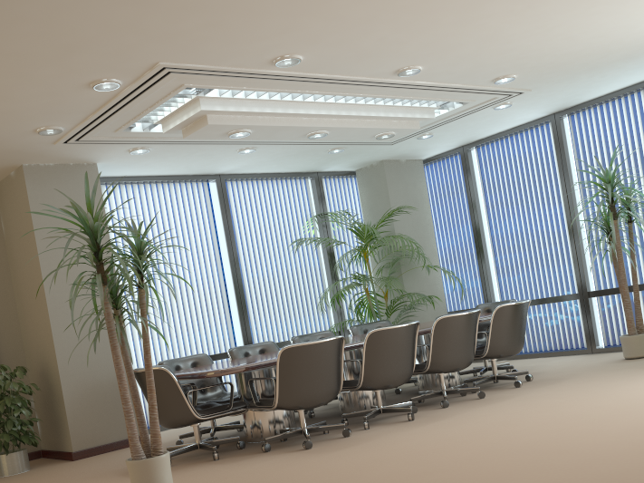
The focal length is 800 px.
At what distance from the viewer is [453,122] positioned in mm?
9729

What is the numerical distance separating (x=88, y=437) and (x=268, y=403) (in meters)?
2.61

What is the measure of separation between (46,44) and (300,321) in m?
6.33

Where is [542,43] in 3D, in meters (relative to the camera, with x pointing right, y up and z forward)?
(1.90, 1.69, 7.12)

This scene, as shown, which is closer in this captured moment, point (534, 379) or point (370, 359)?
point (370, 359)

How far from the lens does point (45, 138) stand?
24.3 ft

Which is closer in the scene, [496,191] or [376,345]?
[376,345]

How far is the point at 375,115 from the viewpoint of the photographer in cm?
829

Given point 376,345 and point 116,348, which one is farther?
point 376,345

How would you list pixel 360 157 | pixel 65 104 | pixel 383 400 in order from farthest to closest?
pixel 360 157, pixel 383 400, pixel 65 104

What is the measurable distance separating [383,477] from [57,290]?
4685mm

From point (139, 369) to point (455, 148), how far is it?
20.8 ft

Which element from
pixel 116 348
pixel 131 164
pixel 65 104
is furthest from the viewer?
pixel 131 164

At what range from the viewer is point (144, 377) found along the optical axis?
654cm

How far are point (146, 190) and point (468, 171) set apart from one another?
174 inches

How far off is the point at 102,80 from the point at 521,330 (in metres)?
4.63

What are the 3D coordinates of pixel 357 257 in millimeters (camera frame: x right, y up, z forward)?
(519, -245, 11775)

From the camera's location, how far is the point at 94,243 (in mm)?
4512

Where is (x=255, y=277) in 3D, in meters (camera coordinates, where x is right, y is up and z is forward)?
(-0.88, -0.48, 10.62)

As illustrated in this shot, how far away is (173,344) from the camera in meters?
9.68

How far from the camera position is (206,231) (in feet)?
33.7

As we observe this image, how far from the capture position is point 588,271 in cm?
1000

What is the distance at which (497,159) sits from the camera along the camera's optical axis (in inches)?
433
